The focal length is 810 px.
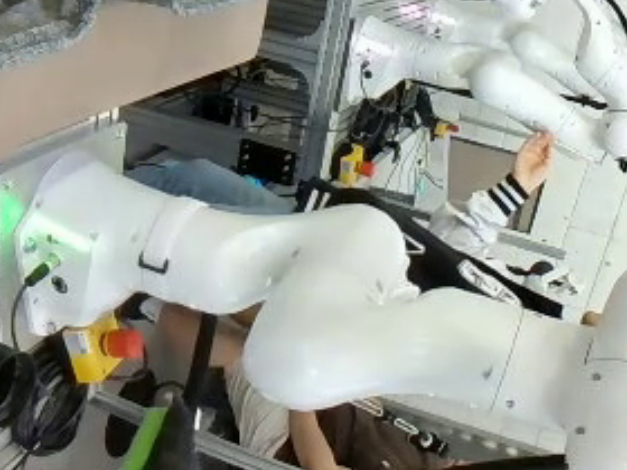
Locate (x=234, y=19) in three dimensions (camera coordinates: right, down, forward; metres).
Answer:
(-0.091, -0.242, 0.890)

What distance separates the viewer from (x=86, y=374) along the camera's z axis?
988 mm

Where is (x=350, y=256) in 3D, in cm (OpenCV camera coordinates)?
(3.7, 2.1, 81.7)

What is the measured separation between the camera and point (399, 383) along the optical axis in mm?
743

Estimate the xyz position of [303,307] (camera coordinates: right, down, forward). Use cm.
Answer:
(-1.0, 6.6, 74.2)

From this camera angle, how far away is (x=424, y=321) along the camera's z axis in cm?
73.6

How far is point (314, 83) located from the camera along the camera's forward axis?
6.098 feet

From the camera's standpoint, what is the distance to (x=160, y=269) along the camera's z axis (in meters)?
0.840

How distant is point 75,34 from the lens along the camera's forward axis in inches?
19.91

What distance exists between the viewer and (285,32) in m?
1.897

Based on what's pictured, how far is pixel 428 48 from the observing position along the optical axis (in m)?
1.919

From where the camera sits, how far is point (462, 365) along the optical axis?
0.716m
